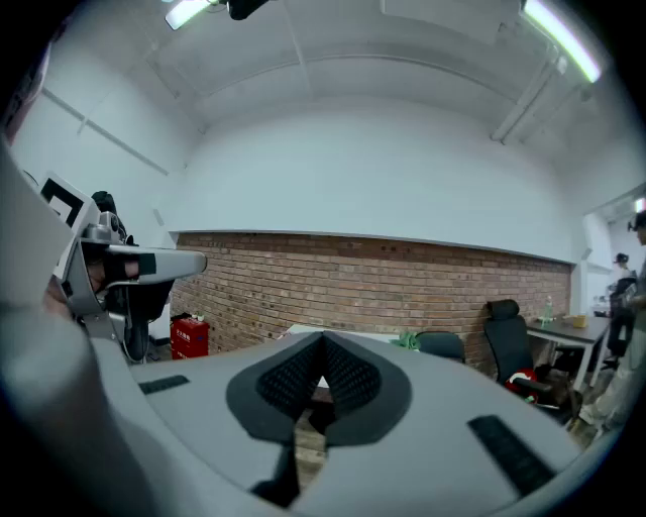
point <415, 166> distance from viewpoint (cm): 96.1
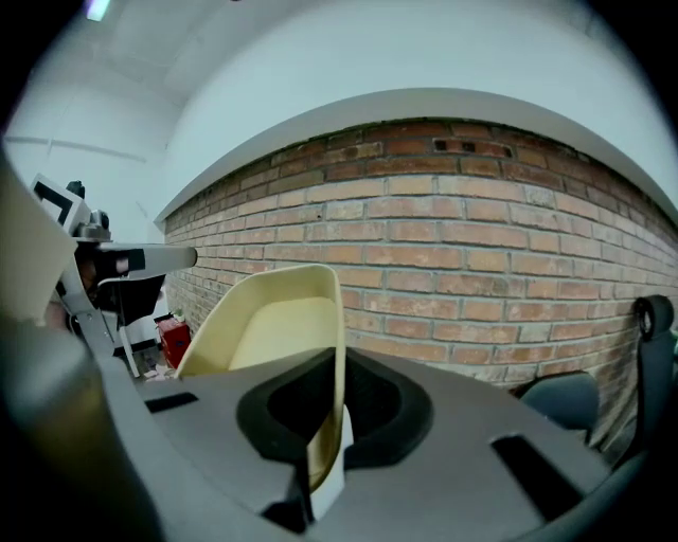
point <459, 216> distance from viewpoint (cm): 30.4
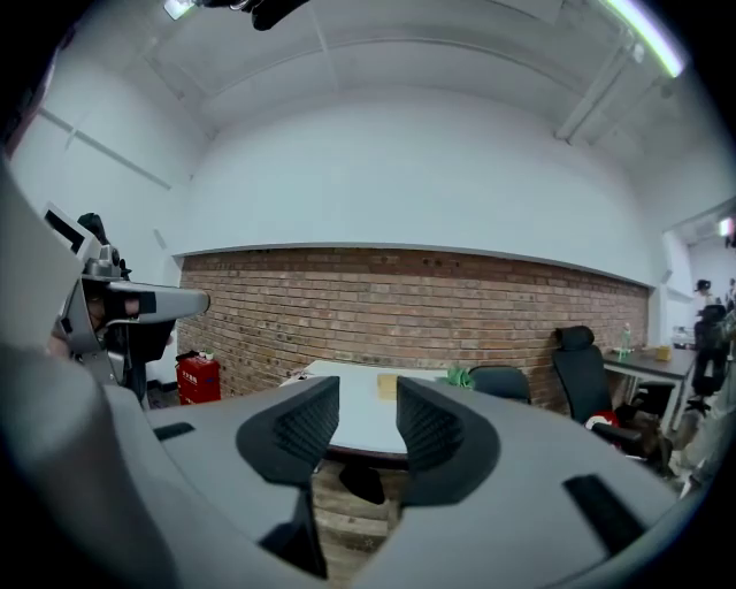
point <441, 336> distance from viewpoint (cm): 91.0
